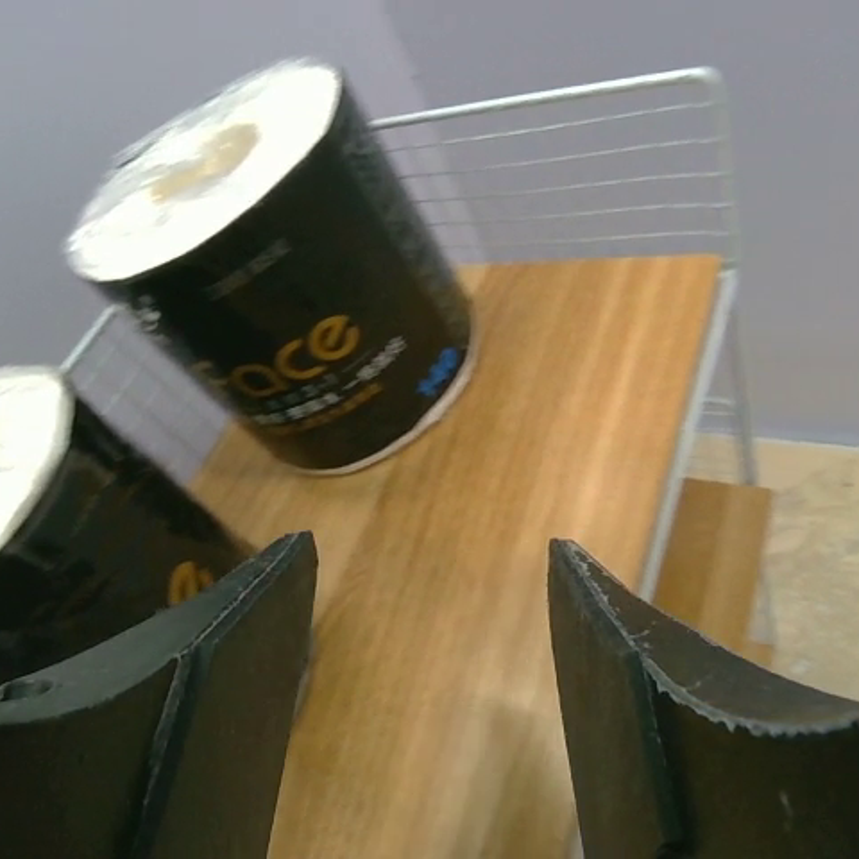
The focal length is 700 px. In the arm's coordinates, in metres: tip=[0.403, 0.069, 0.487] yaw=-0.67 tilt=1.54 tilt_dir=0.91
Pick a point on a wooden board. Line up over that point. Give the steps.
Wooden board: at (426, 750)
Where the gripper would land: (516, 654)
Gap right in the picture: about -0.027 m
Gap up in the picture: about -0.023 m
Picture right, in the arm's axes = (cos(yaw), sin(yaw)) = (cos(-0.67), sin(-0.67)) = (0.784, -0.621)
Picture up, in the arm's axes = (-sin(yaw), cos(yaw)) = (0.621, 0.784)
Move = gap right * picture right + gap up * picture up = -0.027 * (0.784, -0.621) + (-0.023) * (0.621, 0.784) = (-0.035, -0.001) m
Target = tip + move = (0.403, 0.069) + (-0.035, -0.001) = (0.368, 0.068) m
Length of the move = sqrt((-0.035)^2 + (-0.001)^2) = 0.035 m
Lined up before the move (within 0.02 m)? 0.035 >= 0.02, so no
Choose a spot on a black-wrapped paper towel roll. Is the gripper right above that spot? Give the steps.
Black-wrapped paper towel roll: at (260, 233)
Where the gripper would land: (516, 654)
Gap right in the picture: about -0.036 m
Gap up in the picture: about 0.084 m
Picture right, in the arm's axes = (cos(yaw), sin(yaw)) = (cos(-0.67), sin(-0.67)) = (0.784, -0.621)
Picture up, in the arm's axes = (-sin(yaw), cos(yaw)) = (0.621, 0.784)
Move = gap right * picture right + gap up * picture up = -0.036 * (0.784, -0.621) + 0.084 * (0.621, 0.784) = (0.024, 0.088) m
Target = tip + move = (0.403, 0.069) + (0.024, 0.088) = (0.427, 0.157) m
Length of the move = sqrt(0.024^2 + 0.088^2) = 0.091 m
Lined up (within 0.02 m)? 0.091 >= 0.02, so no
